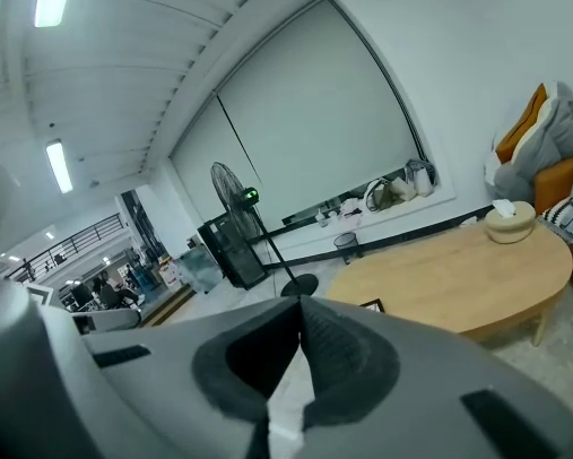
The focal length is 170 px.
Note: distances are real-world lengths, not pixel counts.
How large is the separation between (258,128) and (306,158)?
26.50 inches

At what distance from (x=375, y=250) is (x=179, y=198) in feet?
10.198

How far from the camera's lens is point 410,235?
130.0 centimetres

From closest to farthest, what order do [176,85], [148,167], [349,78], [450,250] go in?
1. [450,250]
2. [349,78]
3. [176,85]
4. [148,167]

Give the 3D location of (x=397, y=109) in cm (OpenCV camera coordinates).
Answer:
(93.6, -102.5, 107.5)

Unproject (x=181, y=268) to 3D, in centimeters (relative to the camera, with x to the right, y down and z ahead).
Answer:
(-184.1, 69.6, 274.9)

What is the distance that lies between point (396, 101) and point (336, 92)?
0.540 metres

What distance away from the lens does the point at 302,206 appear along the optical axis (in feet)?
6.260

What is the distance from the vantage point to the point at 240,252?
2.127 m

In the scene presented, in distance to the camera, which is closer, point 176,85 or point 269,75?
point 269,75

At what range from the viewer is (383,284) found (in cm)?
59.5

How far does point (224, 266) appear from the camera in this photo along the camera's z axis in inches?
88.54

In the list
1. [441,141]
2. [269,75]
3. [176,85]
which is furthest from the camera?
[176,85]

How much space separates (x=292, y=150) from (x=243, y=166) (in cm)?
70.1

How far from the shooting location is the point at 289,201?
195.6 cm

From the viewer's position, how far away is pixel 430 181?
1.041 meters

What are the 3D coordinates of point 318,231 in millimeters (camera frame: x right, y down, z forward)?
(334, 20, 1776)

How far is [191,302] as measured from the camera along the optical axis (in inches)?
104.02

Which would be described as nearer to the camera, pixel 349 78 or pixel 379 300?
pixel 379 300

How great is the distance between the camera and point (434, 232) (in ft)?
3.876

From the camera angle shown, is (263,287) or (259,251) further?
(259,251)

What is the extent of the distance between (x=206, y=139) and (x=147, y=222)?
3422 millimetres

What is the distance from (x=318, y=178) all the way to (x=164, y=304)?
3296mm
